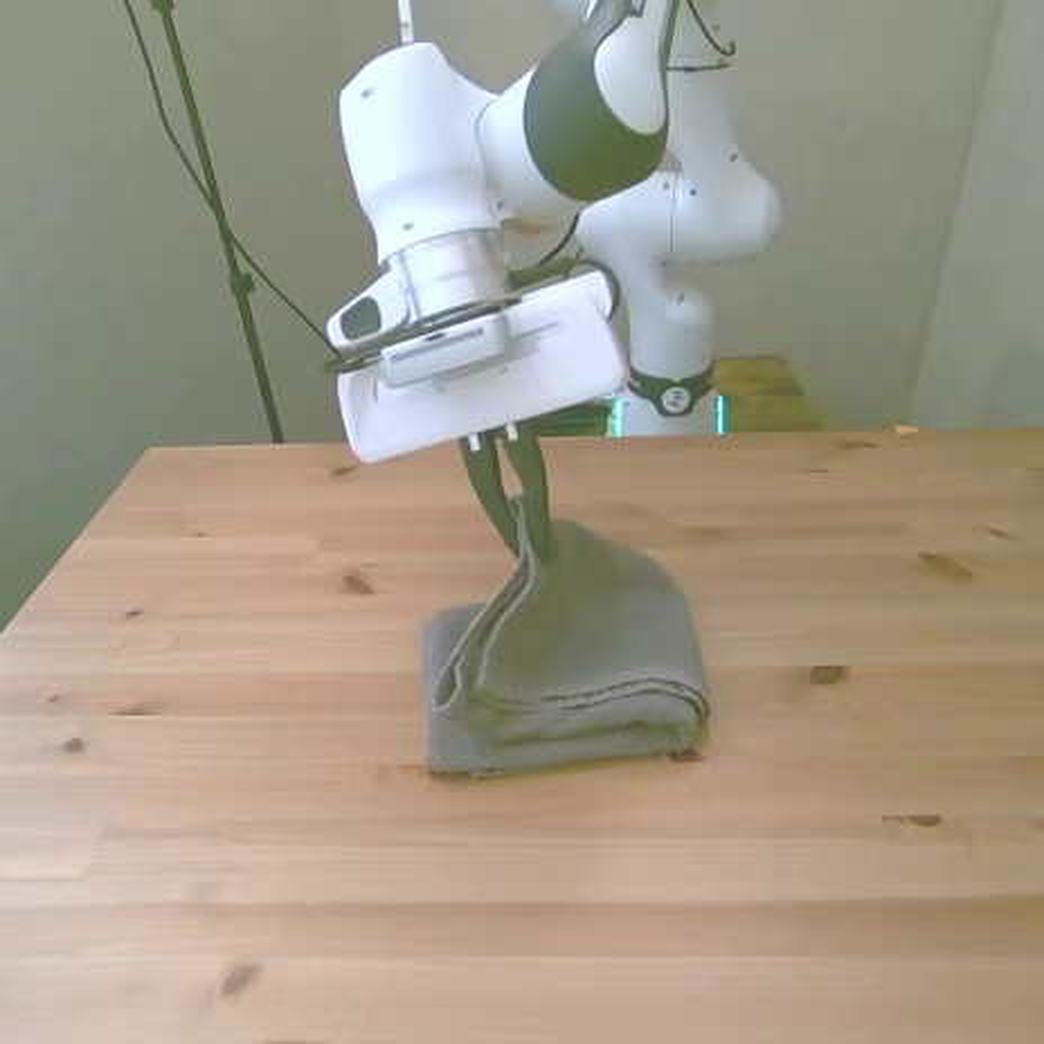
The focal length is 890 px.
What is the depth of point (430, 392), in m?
0.61
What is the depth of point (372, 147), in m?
0.57
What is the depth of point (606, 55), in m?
0.55
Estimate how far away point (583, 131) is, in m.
0.55
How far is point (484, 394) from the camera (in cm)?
60.2
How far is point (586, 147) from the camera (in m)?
0.55
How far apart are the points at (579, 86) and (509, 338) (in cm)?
15.9
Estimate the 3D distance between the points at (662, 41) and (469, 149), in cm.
15.1
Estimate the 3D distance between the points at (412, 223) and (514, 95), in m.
0.11
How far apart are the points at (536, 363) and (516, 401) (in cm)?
2.9
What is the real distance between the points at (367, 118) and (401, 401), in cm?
18.1
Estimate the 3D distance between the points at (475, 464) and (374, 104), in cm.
23.9
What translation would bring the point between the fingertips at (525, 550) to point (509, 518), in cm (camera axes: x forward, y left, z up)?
-1.3, 1.1, 2.3
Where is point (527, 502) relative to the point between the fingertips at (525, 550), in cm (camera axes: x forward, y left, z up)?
-1.8, -0.2, 3.3
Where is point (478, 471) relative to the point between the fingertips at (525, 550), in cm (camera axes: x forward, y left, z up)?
-1.4, 3.3, 5.5
